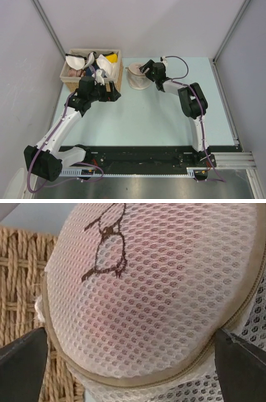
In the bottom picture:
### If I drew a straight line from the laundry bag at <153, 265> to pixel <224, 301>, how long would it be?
About 38 millimeters.

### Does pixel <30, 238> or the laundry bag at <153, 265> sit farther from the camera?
Pixel <30, 238>.

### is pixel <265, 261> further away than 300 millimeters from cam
No.

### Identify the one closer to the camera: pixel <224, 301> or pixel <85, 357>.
Pixel <224, 301>.

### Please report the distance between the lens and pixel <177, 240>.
About 149 millimeters.

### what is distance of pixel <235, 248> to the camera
About 135 millimeters.

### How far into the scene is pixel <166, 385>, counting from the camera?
About 153 millimeters.

